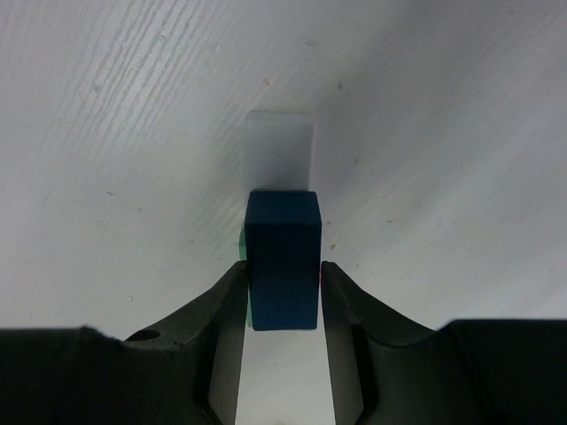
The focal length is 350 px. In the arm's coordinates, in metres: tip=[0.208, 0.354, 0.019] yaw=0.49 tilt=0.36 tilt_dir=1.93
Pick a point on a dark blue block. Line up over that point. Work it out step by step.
Dark blue block: pixel (282, 257)
Spot straight below the gripper: (287, 259)
Error right in the picture ≈ -0.002 m
Error up in the picture ≈ 0.009 m
Picture right, in the arm's axes = (cos(yaw), sin(yaw)) = (cos(0.49), sin(0.49)) = (0.882, 0.471)
Picture up, in the arm's axes = (-sin(yaw), cos(yaw)) = (-0.471, 0.882)
Move = error right × picture right + error up × picture up = -0.002 × (0.882, 0.471) + 0.009 × (-0.471, 0.882) = (-0.006, 0.007) m
New position = tip + move = (0.208, 0.354) + (-0.006, 0.007) = (0.202, 0.361) m
Distance to move = √((-0.006)² + 0.007²) = 0.009 m
Lined up before moving (within 0.02 m)? 0.009 < 0.02, so yes
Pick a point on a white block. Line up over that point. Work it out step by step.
White block: pixel (281, 150)
Spot straight below the gripper: (287, 259)
Error right in the picture ≈ -0.001 m
Error up in the picture ≈ 0.037 m
Picture right, in the arm's axes = (cos(yaw), sin(yaw)) = (cos(0.49), sin(0.49)) = (0.882, 0.471)
Picture up, in the arm's axes = (-sin(yaw), cos(yaw)) = (-0.471, 0.882)
Move = error right × picture right + error up × picture up = -0.001 × (0.882, 0.471) + 0.037 × (-0.471, 0.882) = (-0.018, 0.032) m
New position = tip + move = (0.208, 0.354) + (-0.018, 0.032) = (0.190, 0.386) m
Distance to move = √((-0.018)² + 0.032²) = 0.037 m
Lined up before moving (within 0.02 m)? 0.037 ≥ 0.02, so no
